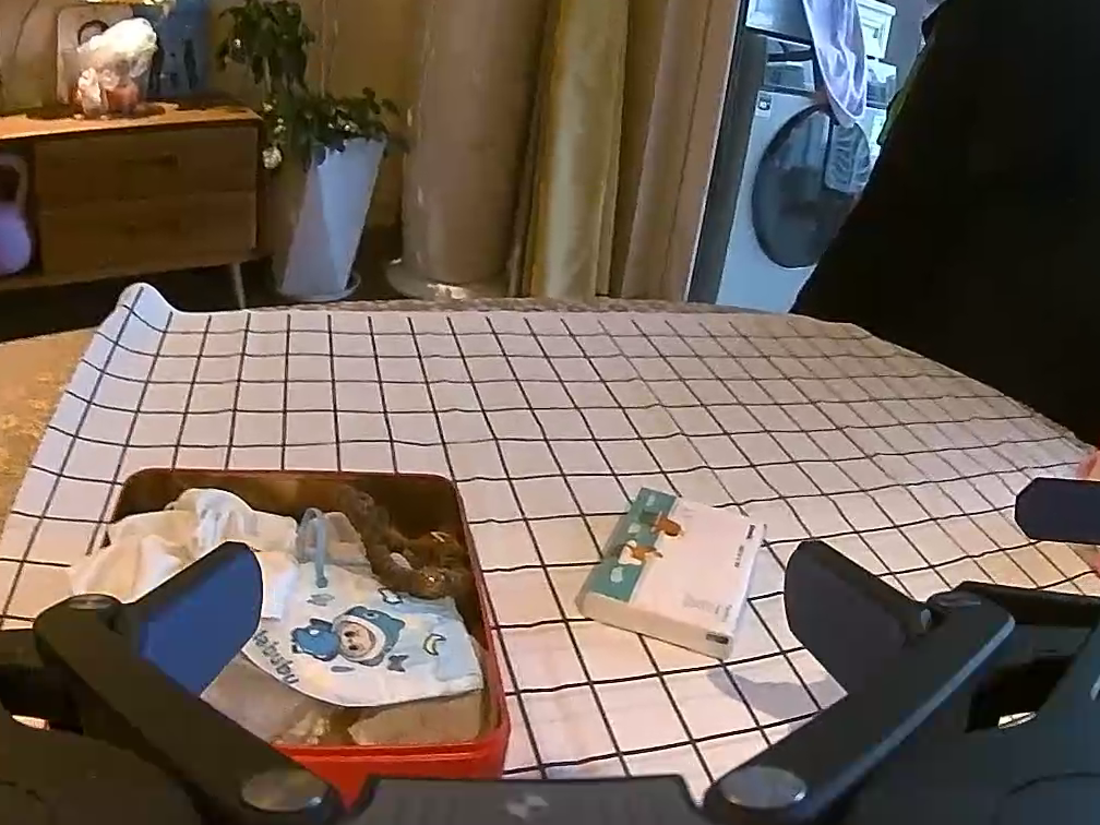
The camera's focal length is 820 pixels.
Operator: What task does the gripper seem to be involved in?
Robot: It seems to be sorting or packing items on a table, with a red bin holding cloth items.
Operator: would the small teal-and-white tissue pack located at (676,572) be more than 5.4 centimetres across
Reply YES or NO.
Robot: YES
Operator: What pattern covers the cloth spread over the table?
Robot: Dark grid lines on white
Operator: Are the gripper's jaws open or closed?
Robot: Open
